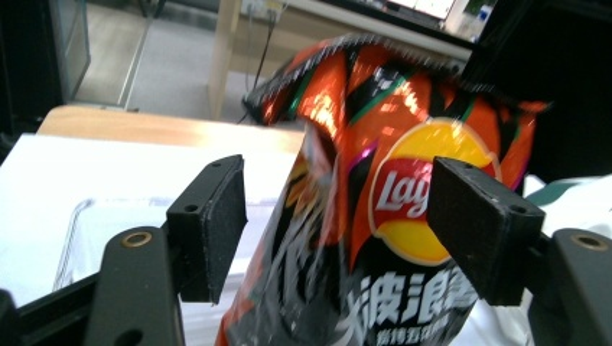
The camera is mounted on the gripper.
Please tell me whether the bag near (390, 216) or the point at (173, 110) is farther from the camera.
The point at (173, 110).
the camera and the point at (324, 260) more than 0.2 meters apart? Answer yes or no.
No.
